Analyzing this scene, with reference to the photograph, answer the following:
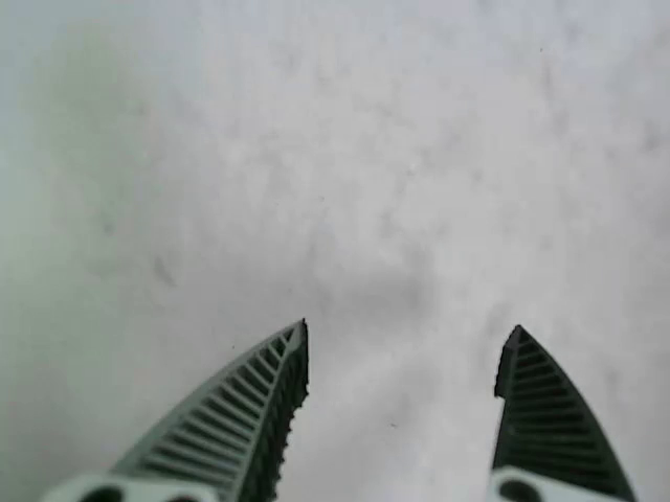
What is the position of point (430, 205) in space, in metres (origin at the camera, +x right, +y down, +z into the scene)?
(0.030, -0.011, 0.134)

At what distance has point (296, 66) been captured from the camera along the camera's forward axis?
13.9 cm

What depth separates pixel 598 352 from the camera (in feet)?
0.42

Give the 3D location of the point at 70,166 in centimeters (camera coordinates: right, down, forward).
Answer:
(-7.9, -2.5, 15.0)

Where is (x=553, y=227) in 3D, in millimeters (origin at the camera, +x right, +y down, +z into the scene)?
(62, -5, 130)

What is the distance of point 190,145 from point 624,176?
0.12 metres

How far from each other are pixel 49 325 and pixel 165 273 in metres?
0.04

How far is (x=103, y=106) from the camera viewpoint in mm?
148

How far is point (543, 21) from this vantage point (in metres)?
0.13

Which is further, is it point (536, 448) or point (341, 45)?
point (341, 45)

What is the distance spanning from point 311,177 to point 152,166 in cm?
5.0

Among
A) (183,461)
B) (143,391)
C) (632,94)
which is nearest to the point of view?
(183,461)

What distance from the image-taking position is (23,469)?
15.2 centimetres

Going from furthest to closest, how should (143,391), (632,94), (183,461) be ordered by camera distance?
(143,391) > (632,94) > (183,461)

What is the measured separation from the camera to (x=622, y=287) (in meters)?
0.13

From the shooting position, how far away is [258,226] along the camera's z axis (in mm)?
142

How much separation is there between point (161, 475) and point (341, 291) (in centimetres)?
7.1

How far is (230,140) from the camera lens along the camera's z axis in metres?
0.14

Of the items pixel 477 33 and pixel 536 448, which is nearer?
pixel 536 448

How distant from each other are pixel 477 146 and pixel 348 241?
0.04 metres

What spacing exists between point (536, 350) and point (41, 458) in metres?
0.15

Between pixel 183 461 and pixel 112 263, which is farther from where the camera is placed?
pixel 112 263

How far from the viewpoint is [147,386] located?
147mm
